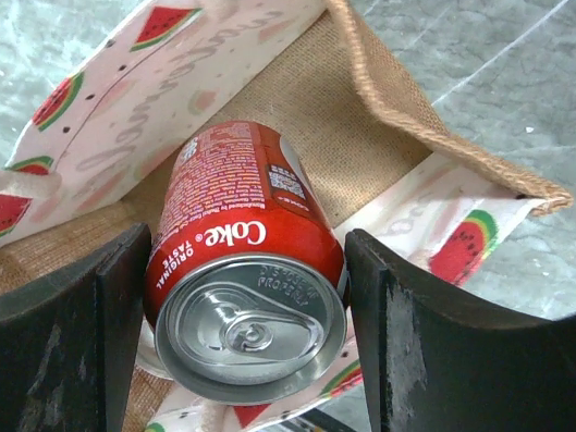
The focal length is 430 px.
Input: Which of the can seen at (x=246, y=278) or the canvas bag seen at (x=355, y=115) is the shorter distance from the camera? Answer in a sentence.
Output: Looking at the can seen at (x=246, y=278) and the canvas bag seen at (x=355, y=115), the camera sits closer to the can.
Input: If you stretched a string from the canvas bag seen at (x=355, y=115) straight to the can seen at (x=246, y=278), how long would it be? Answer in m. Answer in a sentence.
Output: The real-world distance between the canvas bag seen at (x=355, y=115) and the can seen at (x=246, y=278) is approximately 0.193m.
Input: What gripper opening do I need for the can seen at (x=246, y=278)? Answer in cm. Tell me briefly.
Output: The can seen at (x=246, y=278) has a width of 5.5cm.
